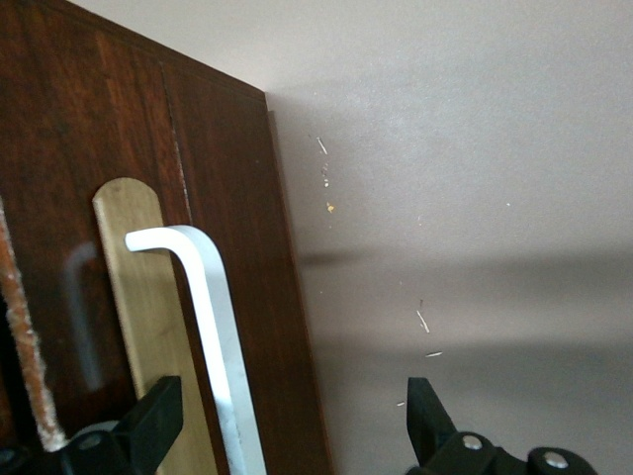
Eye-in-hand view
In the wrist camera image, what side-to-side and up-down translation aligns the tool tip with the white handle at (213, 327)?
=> 1.1in left and 1.4in up.
